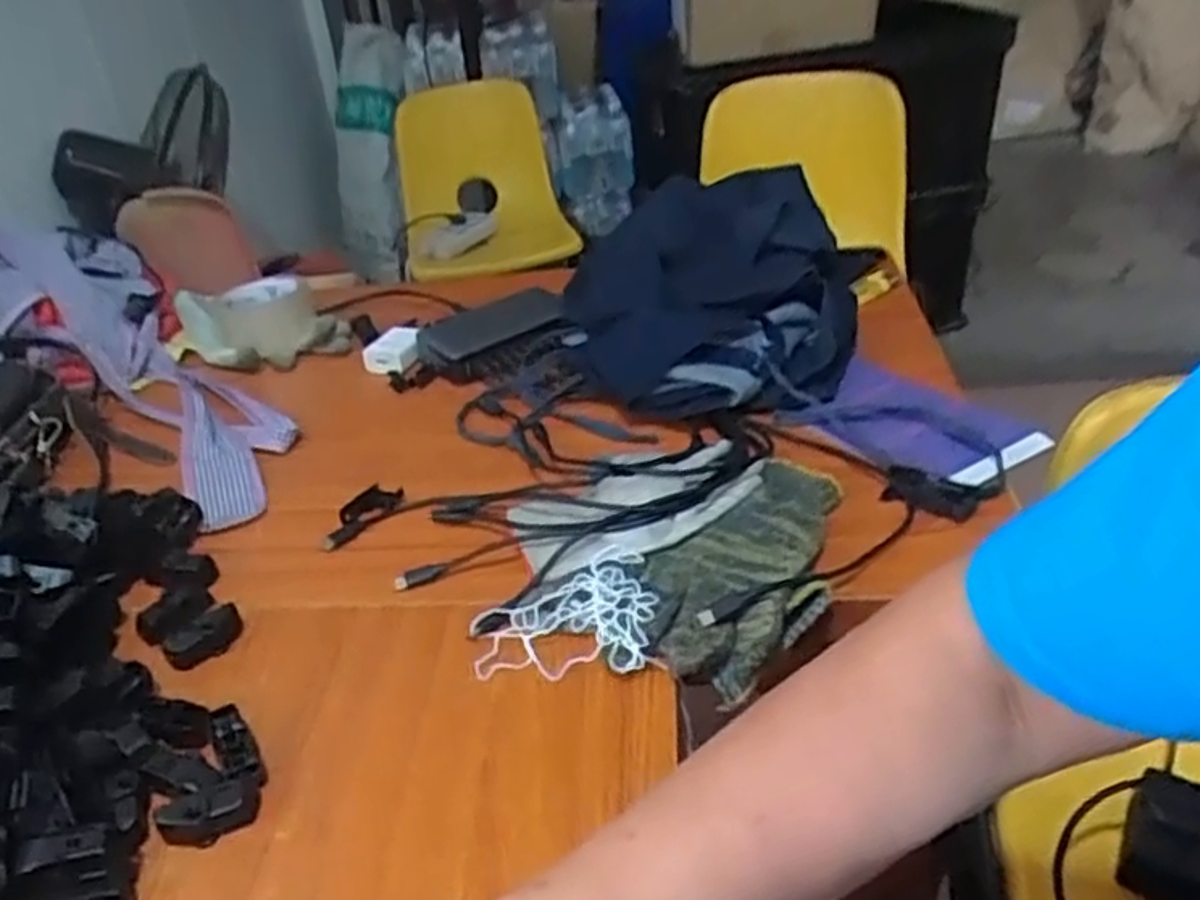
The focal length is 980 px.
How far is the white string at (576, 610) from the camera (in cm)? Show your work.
Opposite edges: (470, 627), (656, 611)
Physical size ≈ 10.2 cm
Size in pixels = √((656 − 470)² + (627 − 611)²) = 187 px
Depth = focal length × physical size ÷ size in pixels = 980 × 10.2 ÷ 187 = 53.5 cm
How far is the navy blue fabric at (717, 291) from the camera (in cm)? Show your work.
Opposite edges: (563, 295), (855, 295)
Physical size ≈ 23.9 cm
Size in pixels = 855 − 563 = 292 px
Depth = focal length × physical size ÷ size in pixels = 980 × 23.9 ÷ 292 = 80.2 cm
